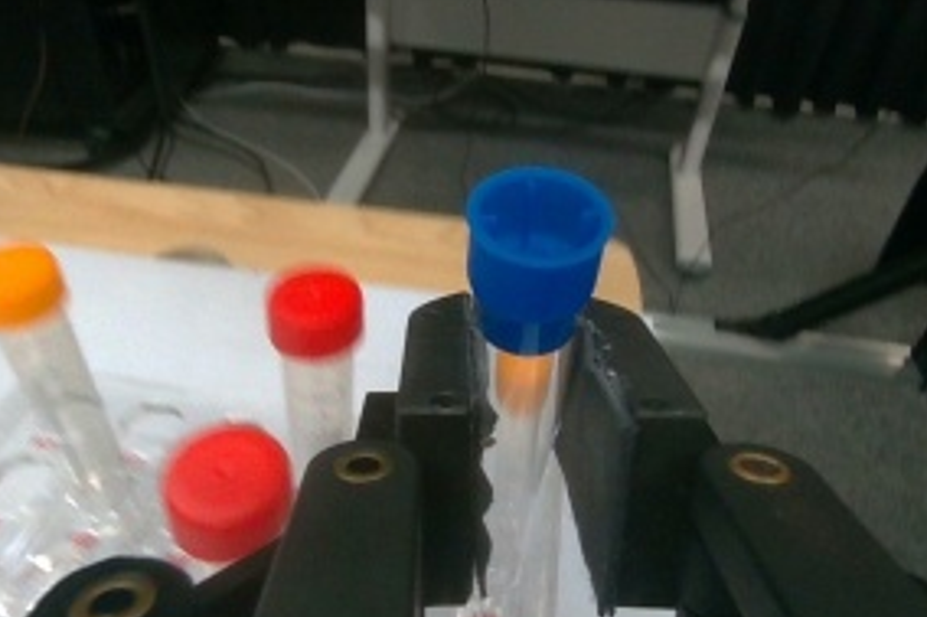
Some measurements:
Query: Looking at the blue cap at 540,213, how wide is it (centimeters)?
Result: 1.3
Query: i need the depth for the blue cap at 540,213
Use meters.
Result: 0.074
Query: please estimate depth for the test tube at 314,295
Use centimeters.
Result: 15.1
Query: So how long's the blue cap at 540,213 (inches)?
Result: 0.8
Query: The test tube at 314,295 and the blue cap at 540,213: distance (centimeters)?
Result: 8.6
